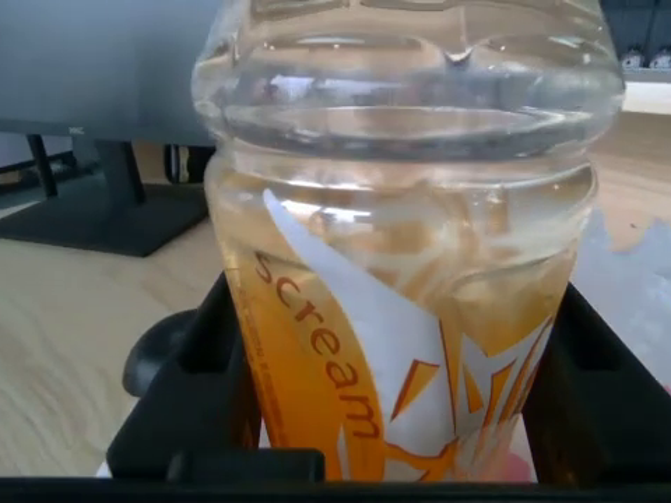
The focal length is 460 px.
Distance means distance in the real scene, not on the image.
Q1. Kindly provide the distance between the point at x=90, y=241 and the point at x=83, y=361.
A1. 19.2 centimeters

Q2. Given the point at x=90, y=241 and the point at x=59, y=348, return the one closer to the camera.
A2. The point at x=59, y=348

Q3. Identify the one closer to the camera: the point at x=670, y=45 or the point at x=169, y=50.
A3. The point at x=169, y=50

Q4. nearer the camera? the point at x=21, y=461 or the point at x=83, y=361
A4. The point at x=21, y=461

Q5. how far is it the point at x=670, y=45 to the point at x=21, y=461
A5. 195.7 centimeters

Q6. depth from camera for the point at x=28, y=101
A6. 49.4 centimeters

